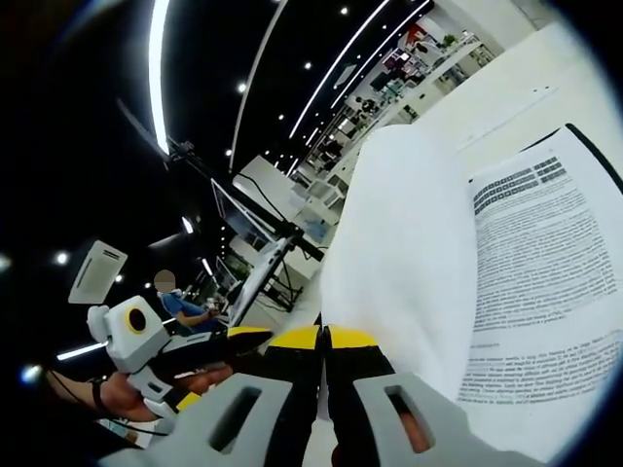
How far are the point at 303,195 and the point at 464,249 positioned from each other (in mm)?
3813

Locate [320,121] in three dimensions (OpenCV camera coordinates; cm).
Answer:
(4.4, -334.6, 519.5)

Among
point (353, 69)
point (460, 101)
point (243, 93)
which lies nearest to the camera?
point (460, 101)

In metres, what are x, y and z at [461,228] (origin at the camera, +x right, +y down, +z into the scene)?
(0.161, -0.012, 0.192)

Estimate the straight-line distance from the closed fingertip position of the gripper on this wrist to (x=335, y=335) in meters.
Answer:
0.029

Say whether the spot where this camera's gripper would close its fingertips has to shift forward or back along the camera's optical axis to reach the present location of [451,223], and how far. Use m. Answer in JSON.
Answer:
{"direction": "forward", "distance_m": 0.086}

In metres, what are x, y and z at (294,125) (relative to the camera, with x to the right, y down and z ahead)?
(-0.661, -3.009, 4.899)

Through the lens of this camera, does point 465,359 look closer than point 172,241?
Yes

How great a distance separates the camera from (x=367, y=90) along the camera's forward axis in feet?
15.397

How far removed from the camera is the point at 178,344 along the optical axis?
163 mm

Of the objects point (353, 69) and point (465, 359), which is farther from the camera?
point (353, 69)

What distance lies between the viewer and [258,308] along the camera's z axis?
149.3 centimetres

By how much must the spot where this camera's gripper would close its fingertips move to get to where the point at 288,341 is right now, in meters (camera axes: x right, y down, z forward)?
(-0.018, -0.013, -0.038)

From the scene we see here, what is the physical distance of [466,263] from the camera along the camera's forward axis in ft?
0.522

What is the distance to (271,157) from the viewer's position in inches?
206.82

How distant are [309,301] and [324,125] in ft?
19.112

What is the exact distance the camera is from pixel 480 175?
0.209m

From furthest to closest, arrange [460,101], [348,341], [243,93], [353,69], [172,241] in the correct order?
[353,69], [243,93], [172,241], [460,101], [348,341]

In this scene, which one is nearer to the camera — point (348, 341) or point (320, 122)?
point (348, 341)

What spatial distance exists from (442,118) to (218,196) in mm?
738

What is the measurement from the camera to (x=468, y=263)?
6.14 inches

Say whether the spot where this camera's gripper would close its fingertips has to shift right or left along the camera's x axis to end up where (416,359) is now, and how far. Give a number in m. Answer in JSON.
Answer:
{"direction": "right", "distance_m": 0.078}

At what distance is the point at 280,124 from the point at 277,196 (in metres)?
1.925

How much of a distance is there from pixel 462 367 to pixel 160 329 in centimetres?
28.2

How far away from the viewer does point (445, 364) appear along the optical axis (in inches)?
4.40

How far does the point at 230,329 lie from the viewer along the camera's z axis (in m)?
0.190

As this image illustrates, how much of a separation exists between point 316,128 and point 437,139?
18.402ft
